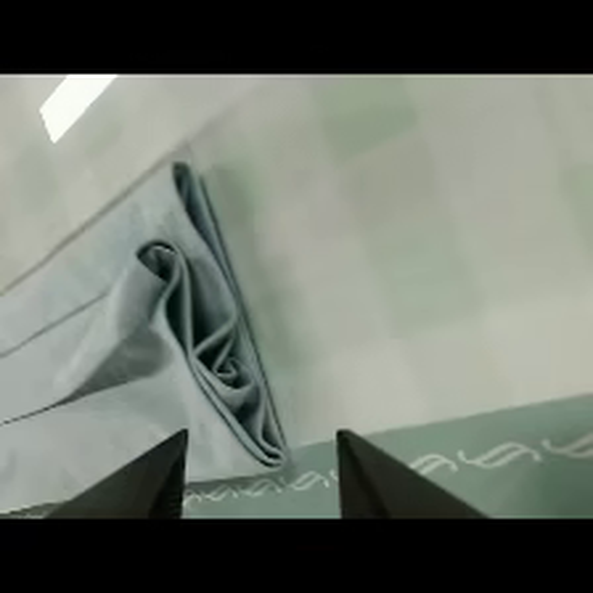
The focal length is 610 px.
<question>how far is the surface at [48, 168] from the surface at [342, 350] in real life
Answer in inches.</question>
<answer>10.0 inches</answer>
<question>Need depth of the surface at [546, 295] from the camera. Answer in inches.</question>
<answer>9.1 inches</answer>
<question>Tell me the distance from the viewpoint to the surface at [342, 350]. Answer in inches.</question>
<answer>11.7 inches</answer>
<question>From this vantage point, how far off is the surface at [48, 168], in inches?</question>
<answer>16.5 inches</answer>
<question>What is the distance between the camera and the surface at [268, 459], in inches?</question>
<answer>13.2 inches</answer>
